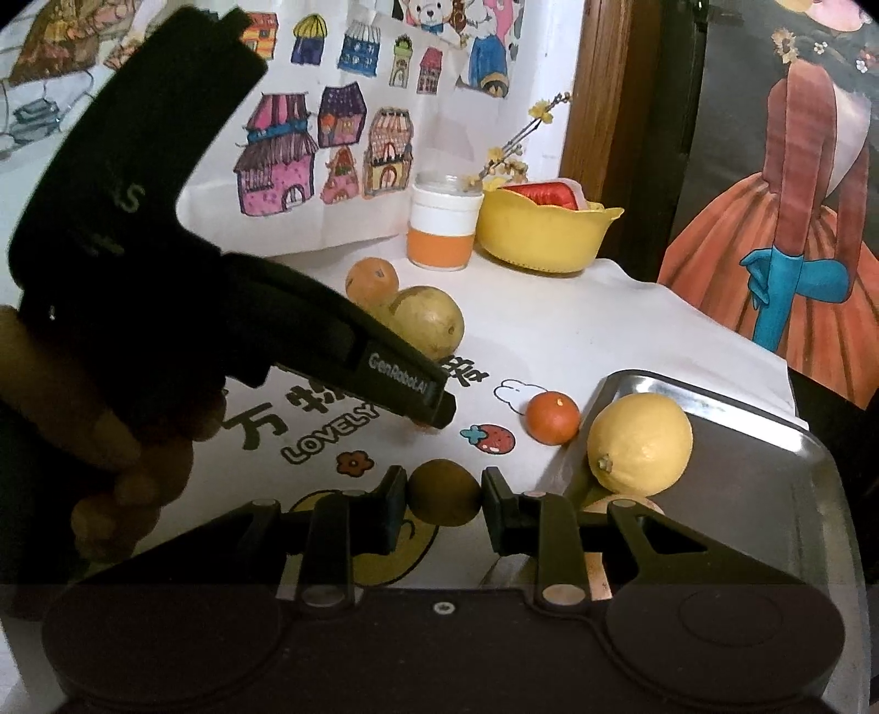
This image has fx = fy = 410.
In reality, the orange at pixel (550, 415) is 32 millimetres wide.
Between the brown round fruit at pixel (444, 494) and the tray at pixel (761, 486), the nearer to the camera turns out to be the brown round fruit.
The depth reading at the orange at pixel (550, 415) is 227 millimetres.
